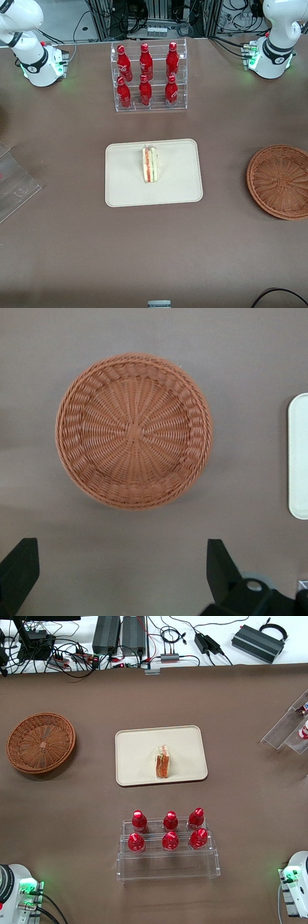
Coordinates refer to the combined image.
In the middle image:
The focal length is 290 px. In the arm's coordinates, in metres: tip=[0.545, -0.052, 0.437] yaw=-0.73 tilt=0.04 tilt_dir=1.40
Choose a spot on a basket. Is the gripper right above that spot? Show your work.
Basket: at (133, 430)
Where the gripper would land: (143, 448)
Error right in the picture ≈ -0.019 m
Error up in the picture ≈ 0.036 m
Picture right, in the arm's axes = (cos(yaw), sin(yaw)) = (cos(-0.73), sin(-0.73)) = (0.745, -0.667)
Picture up, in the arm's axes = (-sin(yaw), cos(yaw)) = (0.667, 0.745)
Move = error right * picture right + error up * picture up = -0.019 * (0.745, -0.667) + 0.036 * (0.667, 0.745) = (0.010, 0.039) m
New position = tip + move = (0.545, -0.052) + (0.010, 0.039) = (0.555, -0.013) m
Distance to move = sqrt(0.010^2 + 0.039^2) = 0.040 m
Lined up (within 0.02 m)? 0.040 >= 0.02, so no
